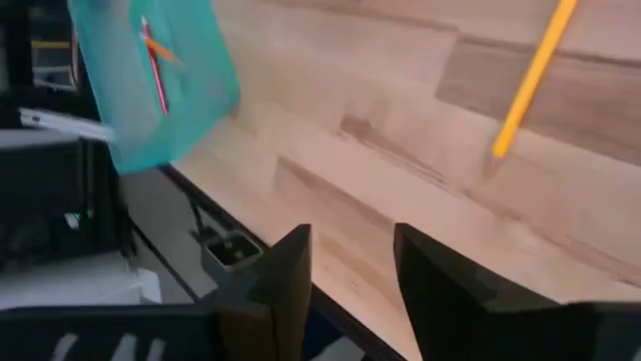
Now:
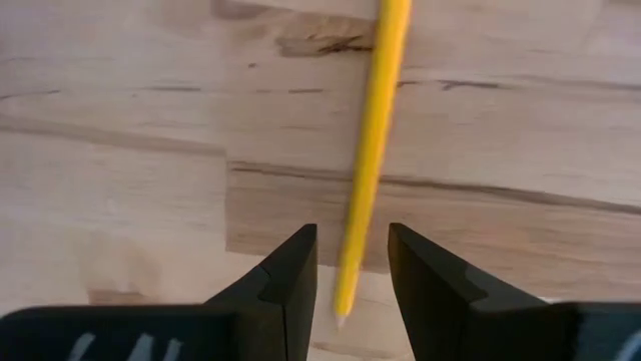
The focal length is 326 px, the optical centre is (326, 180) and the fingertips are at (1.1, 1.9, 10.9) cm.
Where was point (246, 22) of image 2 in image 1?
out of view
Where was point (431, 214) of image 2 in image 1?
[592, 83]
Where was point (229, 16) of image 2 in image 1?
out of view
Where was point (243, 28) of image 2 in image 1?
out of view
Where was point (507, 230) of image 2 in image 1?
out of view
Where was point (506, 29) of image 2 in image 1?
out of view
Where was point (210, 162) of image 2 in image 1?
[446, 36]
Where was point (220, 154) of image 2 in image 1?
[454, 30]
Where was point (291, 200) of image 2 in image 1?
[493, 65]
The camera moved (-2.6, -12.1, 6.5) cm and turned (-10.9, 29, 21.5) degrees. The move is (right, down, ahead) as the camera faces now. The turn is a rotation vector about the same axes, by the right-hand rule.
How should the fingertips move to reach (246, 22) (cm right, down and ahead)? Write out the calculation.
In image 1: out of view, so can't triangulate
Depth by eye: about 9.4 cm
Right of the camera = (x - centre x) * depth / focal length = (246 - 326) * 9.4 / 326 = -2.3 cm
Down from the camera = (y - centre y) * depth / focal length = (22 - 180) * 9.4 / 326 = -4.6 cm
From the fingertips = (right, down, depth) - fingertips = (-2.3, -4.6, 9.4) - (1.1, 1.9, 10.9) = (-3.4, -6.5, -1.5) cm
Between the fingers? no
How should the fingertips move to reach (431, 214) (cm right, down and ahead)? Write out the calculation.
In image 1: (592, 83)
Lens distortion: small
With the camera's turn undone = (592, 83) rotated by (10.9, -29, -21.5) degrees = (345, -15)
Disparity in y = -15 - 214 = -229 px
Pixels from centre = -15 - 180 = -195 px
Depth = (focal length * move down - pixels from centre * move ahead) / disparity = (326 * (-12.1) - (-195) * 6.5) / (-229) = (-3944.6 - (-1267.5)) / (-229) = -2677.1 / (-229) = 11.7 cm
Right of the camera = (x - centre x) * depth / focal length = (431 - 326) * 11.7 / 326 = 3.8 cm
Down from the camera = (y - centre y) * depth / focal length = (214 - 180) * 11.7 / 326 = 1.2 cm
From the fingertips = (right, down, depth) - fingertips = (3.8, 1.2, 11.7) - (1.1, 1.9, 10.9) = (2.7, -0.7, 0.8) cm
Between the fingers? maybe
